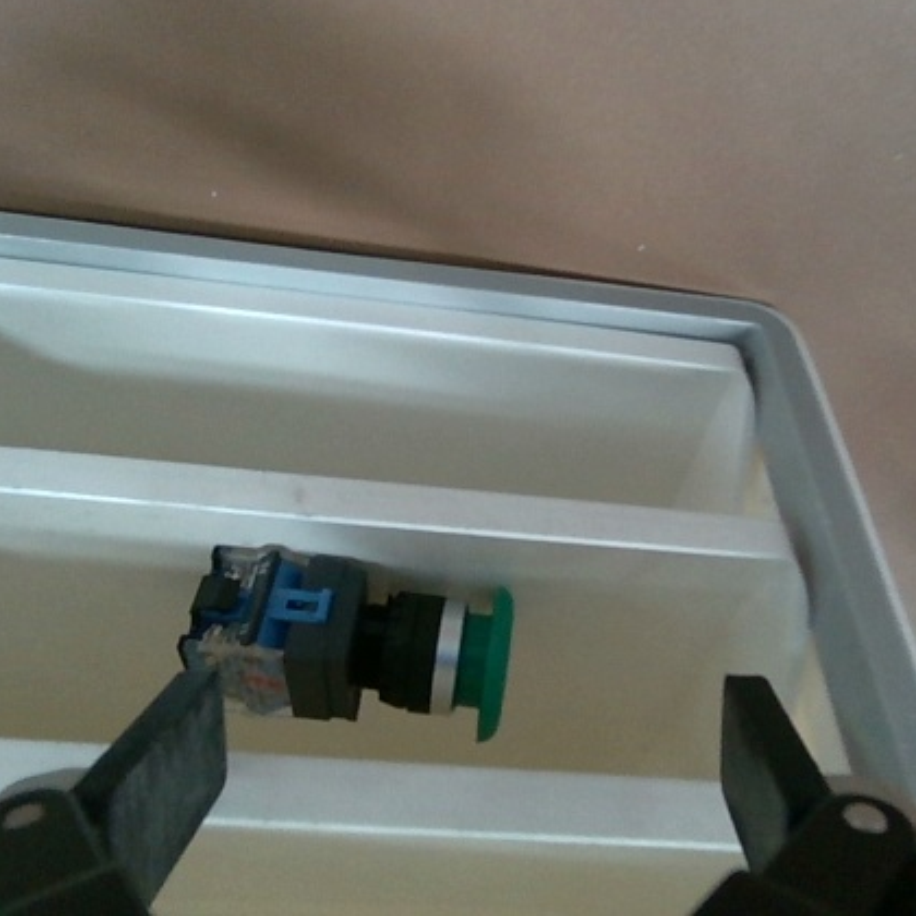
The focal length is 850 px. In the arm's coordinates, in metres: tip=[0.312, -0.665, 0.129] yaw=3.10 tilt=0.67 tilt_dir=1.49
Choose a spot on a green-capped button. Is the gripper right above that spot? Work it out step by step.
Green-capped button: at (478, 659)
Spot straight below the gripper: (472, 721)
Gap right in the picture ≈ -0.003 m
Gap up in the picture ≈ -0.028 m (measured in the arm's xy plane; from this camera angle, the point appears above the landing spot)
Picture right, in the arm's axes = (cos(yaw), sin(yaw)) = (cos(3.10), sin(3.10)) = (-0.999, 0.042)
Picture up, in the arm's axes = (-sin(yaw), cos(yaw)) = (-0.042, -0.999)
Move = gap right × picture right + gap up × picture up = -0.003 × (-0.999, 0.042) + (-0.028) × (-0.042, -0.999) = (0.004, 0.028) m
New position = tip + move = (0.312, -0.665) + (0.004, 0.028) = (0.316, -0.637) m
Length of the move = √(0.004² + 0.028²) = 0.028 m
Lined up (within 0.02 m)? 0.028 ≥ 0.02, so no
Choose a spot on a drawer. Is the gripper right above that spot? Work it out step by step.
Drawer: at (814, 504)
Spot straight below the gripper: (472, 721)
Gap right in the picture ≈ 0.081 m
Gap up in the picture ≈ -0.009 m (measured in the arm's xy plane; from this camera angle, the point appears above the landing spot)
Picture right, in the arm's axes = (cos(yaw), sin(yaw)) = (cos(3.10), sin(3.10)) = (-0.999, 0.042)
Picture up, in the arm's axes = (-sin(yaw), cos(yaw)) = (-0.042, -0.999)
Move = gap right × picture right + gap up × picture up = 0.081 × (-0.999, 0.042) + (-0.009) × (-0.042, -0.999) = (-0.081, 0.012) m
New position = tip + move = (0.312, -0.665) + (-0.081, 0.012) = (0.231, -0.653) m
Length of the move = √((-0.081)² + 0.012²) = 0.082 m
Lined up (within 0.02 m)? 0.082 ≥ 0.02, so no
